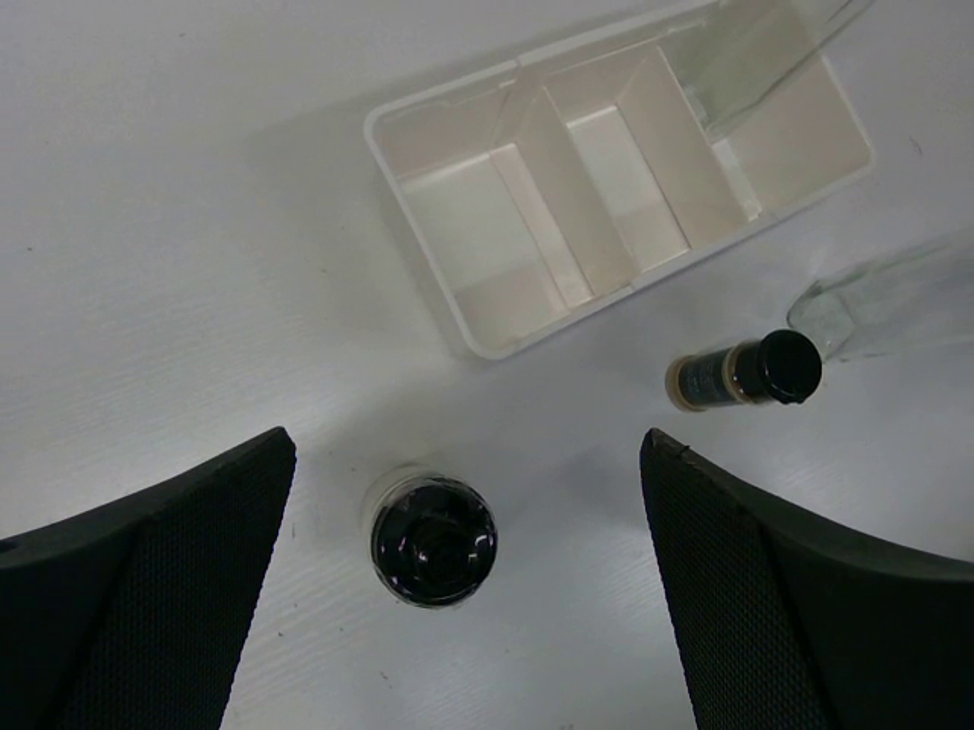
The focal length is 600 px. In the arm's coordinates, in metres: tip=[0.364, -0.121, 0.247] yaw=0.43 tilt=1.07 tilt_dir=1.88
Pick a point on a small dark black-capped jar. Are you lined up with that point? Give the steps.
Small dark black-capped jar: pixel (776, 368)
Spot straight below the gripper: (396, 461)
Error right in the image ≈ 0.196 m
Error up in the image ≈ 0.051 m
Image right, in the arm's axes = (cos(yaw), sin(yaw)) = (cos(0.43), sin(0.43)) = (0.909, 0.417)
Image up, in the arm's axes = (-sin(yaw), cos(yaw)) = (-0.417, 0.909)
Move = error right × image right + error up × image up = 0.196 × (0.909, 0.417) + 0.051 × (-0.417, 0.909) = (0.157, 0.128) m
Target = tip + move = (0.364, -0.121) + (0.157, 0.128) = (0.521, 0.007) m
Distance to move = √(0.157² + 0.128²) = 0.203 m
Lined up (within 0.02 m)? 0.203 ≥ 0.02, so no
